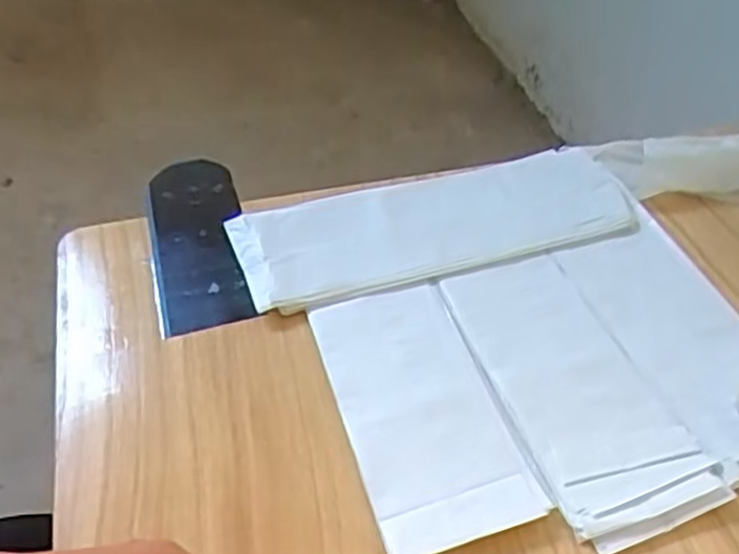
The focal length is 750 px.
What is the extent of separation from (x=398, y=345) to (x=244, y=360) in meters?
0.09

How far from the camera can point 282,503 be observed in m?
0.36

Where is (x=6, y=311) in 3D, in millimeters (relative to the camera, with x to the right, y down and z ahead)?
(-560, 53, 1196)

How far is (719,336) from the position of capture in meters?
0.44

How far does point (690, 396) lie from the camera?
0.41 metres

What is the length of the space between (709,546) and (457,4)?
192.2cm

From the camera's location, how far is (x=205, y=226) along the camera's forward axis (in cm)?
51.1

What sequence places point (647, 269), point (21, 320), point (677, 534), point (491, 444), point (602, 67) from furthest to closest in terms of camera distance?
point (602, 67), point (21, 320), point (647, 269), point (491, 444), point (677, 534)

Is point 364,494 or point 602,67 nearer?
point 364,494

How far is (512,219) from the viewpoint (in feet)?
1.67

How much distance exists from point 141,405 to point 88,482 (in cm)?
4.8

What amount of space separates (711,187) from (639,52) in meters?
0.96

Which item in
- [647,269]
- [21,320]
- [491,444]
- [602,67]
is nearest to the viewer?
[491,444]

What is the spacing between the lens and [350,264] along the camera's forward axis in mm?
468

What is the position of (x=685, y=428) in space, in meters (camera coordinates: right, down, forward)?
(0.170, 0.081, 0.392)

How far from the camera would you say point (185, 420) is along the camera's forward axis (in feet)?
1.31

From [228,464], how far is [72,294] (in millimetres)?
161

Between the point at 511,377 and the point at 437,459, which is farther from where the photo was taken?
the point at 511,377

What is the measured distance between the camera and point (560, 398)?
1.331ft

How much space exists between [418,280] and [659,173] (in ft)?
0.71

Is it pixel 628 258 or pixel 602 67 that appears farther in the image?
pixel 602 67

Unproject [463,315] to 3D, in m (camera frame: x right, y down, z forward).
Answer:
(0.058, 0.024, 0.457)

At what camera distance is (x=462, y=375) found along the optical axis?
16.48 inches
